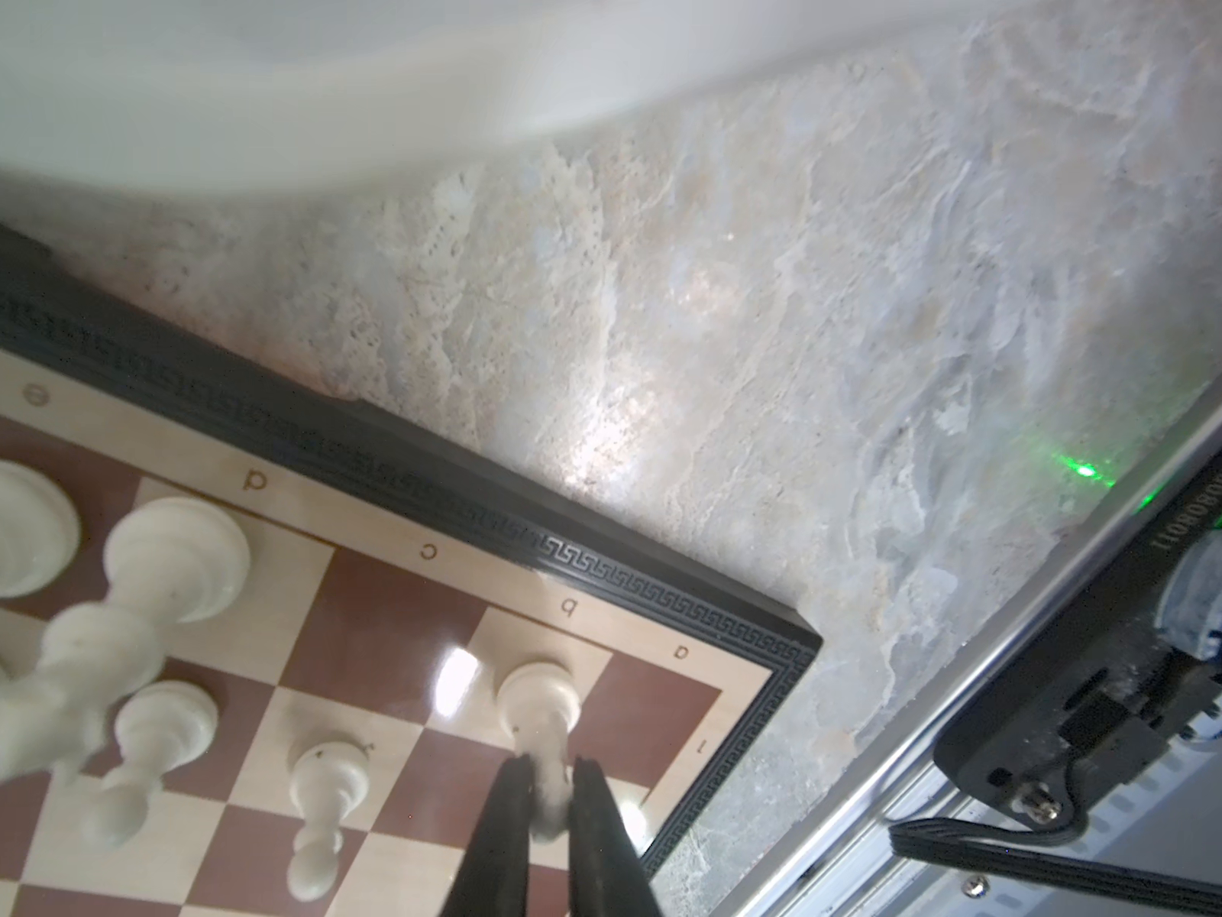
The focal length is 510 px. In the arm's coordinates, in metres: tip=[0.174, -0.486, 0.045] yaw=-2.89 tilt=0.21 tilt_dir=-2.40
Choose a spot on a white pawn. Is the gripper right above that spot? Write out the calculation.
White pawn: pixel (330, 772)
Where the gripper would land: (526, 736)
Error right in the picture ≈ -0.039 m
Error up in the picture ≈ -0.007 m
Picture right, in the arm's axes = (cos(yaw), sin(yaw)) = (cos(-2.89), sin(-2.89)) = (-0.969, -0.249)
Picture up, in the arm's axes = (-sin(yaw), cos(yaw)) = (0.249, -0.969)
Move = error right × picture right + error up × picture up = -0.039 × (-0.969, -0.249) + (-0.007) × (0.249, -0.969) = (0.036, 0.016) m
Target = tip + move = (0.174, -0.486) + (0.036, 0.016) = (0.210, -0.470) m
Distance to move = √(0.036² + 0.016²) = 0.039 m
Lined up (within 0.02 m)? 0.039 ≥ 0.02, so no
